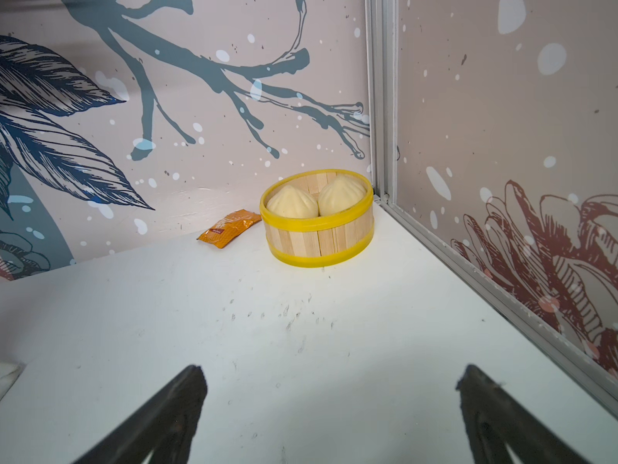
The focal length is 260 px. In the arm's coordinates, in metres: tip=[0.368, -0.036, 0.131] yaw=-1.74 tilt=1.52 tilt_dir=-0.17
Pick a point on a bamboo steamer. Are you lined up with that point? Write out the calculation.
Bamboo steamer: at (318, 240)
Where the gripper would land if it went straight down: below the image
Error right in the image ≈ -0.020 m
Error up in the image ≈ 0.220 m
Image right, in the arm's axes = (cos(yaw), sin(yaw)) = (cos(-1.74), sin(-1.74)) = (-0.168, -0.986)
Image up, in the arm's axes = (-sin(yaw), cos(yaw)) = (0.986, -0.168)
Move = error right × image right + error up × image up = -0.020 × (-0.168, -0.986) + 0.220 × (0.986, -0.168) = (0.220, -0.017) m
Target = tip + move = (0.368, -0.036) + (0.220, -0.017) = (0.588, -0.053) m
Length of the move = √(0.220² + (-0.017)²) = 0.221 m
Lined up (within 0.02 m)? 0.221 ≥ 0.02, so no
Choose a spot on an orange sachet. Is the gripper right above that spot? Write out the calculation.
Orange sachet: at (230, 229)
Where the gripper would land if it went straight down: below the image
Error right in the image ≈ -0.172 m
Error up in the image ≈ 0.313 m
Image right, in the arm's axes = (cos(yaw), sin(yaw)) = (cos(-1.74), sin(-1.74)) = (-0.168, -0.986)
Image up, in the arm's axes = (-sin(yaw), cos(yaw)) = (0.986, -0.168)
Move = error right × image right + error up × image up = -0.172 × (-0.168, -0.986) + 0.313 × (0.986, -0.168) = (0.338, 0.117) m
Target = tip + move = (0.368, -0.036) + (0.338, 0.117) = (0.706, 0.081) m
Length of the move = √(0.338² + 0.117²) = 0.358 m
Lined up (within 0.02 m)? 0.358 ≥ 0.02, so no
